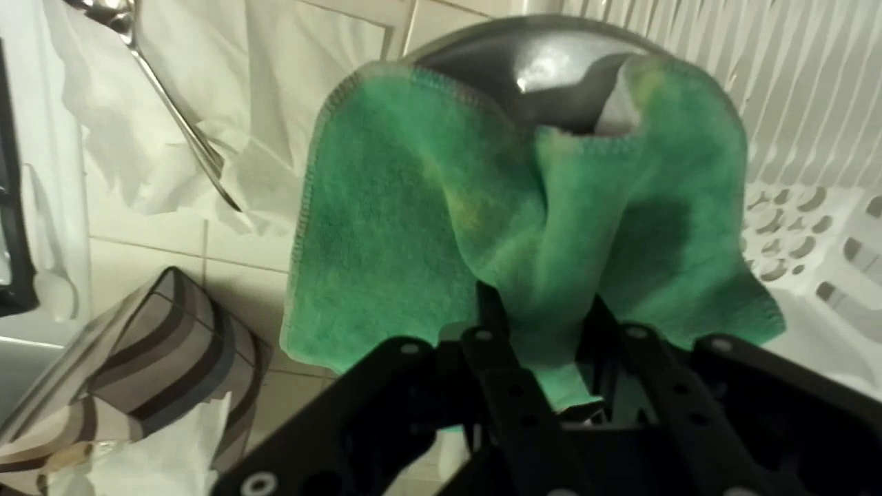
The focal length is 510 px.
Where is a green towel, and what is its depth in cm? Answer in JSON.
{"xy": [457, 198], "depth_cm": 14.0}
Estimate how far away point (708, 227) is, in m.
0.150
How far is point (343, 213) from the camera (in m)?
0.152
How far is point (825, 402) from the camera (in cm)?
9.9
